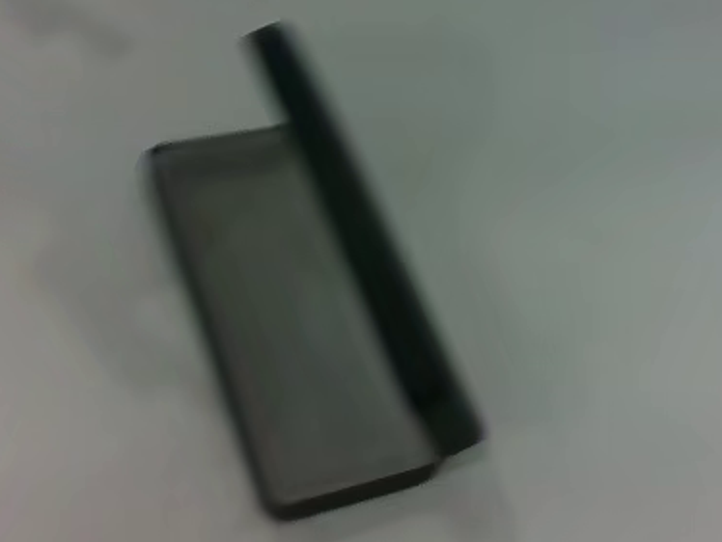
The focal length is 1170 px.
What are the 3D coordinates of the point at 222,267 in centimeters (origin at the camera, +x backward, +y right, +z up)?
(-46.1, -5.4, 0.2)

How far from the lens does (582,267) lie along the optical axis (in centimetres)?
49.8

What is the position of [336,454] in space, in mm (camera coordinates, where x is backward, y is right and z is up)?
(-424, -9, -66)

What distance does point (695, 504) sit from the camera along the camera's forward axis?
44.5cm

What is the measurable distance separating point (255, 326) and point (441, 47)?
0.599 ft

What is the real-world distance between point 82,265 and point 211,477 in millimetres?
100

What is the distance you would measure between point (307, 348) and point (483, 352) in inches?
2.83

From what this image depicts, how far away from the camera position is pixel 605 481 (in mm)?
444

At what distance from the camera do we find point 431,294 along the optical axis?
47.9 centimetres

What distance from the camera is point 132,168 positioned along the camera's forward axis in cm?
48.6

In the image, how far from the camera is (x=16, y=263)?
454 millimetres

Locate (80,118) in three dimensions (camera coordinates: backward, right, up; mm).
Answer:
(-496, -118, 64)

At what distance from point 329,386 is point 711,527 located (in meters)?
0.154

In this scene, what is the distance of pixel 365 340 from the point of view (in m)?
0.454

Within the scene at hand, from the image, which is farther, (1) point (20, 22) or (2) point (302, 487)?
(1) point (20, 22)

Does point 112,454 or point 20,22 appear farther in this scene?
point 20,22

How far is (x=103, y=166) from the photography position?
0.484m

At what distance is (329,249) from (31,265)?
0.375ft

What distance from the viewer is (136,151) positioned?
1.611 feet

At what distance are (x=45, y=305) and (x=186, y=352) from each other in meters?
0.055
